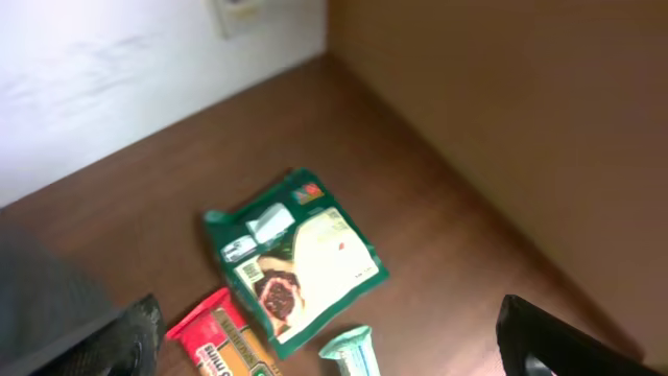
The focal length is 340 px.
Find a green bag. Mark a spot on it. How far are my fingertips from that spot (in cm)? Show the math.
Where the fingertips would meet: pixel (330, 311), depth ≈ 9.5 cm
Green bag: pixel (295, 254), depth ≈ 49.3 cm
Forward = object depth - fingertip depth = 49.3 - 9.5 = 39.8 cm
Right of the fingertips ≈ -5.1 cm
Down from the fingertips ≈ 6.3 cm
Total distance = √(forward² + right² + down²) = √(39.8² + (-5.1)² + 6.3²) = 40.6 cm
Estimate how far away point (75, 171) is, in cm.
62.9
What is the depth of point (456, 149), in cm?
62.6
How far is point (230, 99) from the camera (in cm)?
72.2
